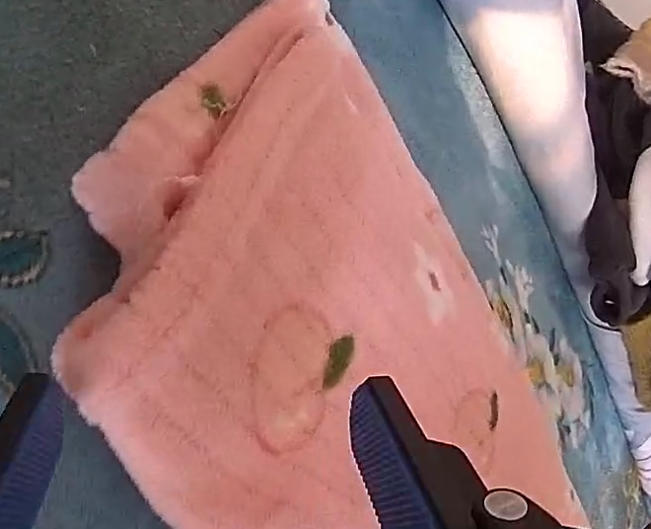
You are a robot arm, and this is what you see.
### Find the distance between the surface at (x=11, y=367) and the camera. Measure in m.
0.126

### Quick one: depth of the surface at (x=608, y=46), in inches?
21.0

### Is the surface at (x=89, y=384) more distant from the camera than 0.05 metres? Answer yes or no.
Yes.

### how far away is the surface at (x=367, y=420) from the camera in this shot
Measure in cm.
11.3

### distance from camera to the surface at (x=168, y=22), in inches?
7.7

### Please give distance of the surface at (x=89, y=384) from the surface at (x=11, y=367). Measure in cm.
2.1

